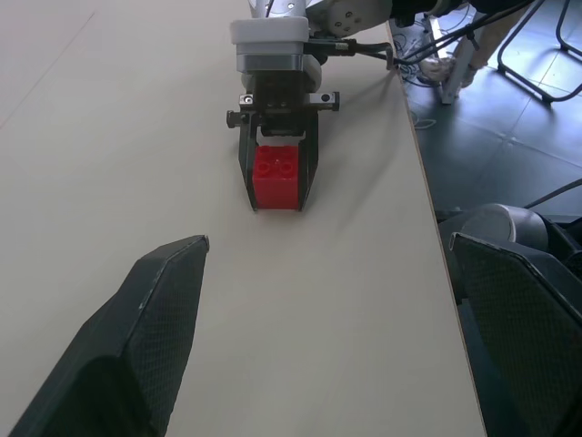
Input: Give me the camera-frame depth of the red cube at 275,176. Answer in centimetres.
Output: 24.8
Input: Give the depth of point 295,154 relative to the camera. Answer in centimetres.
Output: 25.5
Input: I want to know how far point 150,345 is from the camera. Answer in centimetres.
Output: 6.2
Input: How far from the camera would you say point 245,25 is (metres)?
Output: 0.224
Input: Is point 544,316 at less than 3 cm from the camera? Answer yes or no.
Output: No.
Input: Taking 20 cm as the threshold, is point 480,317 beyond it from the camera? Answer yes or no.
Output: No.
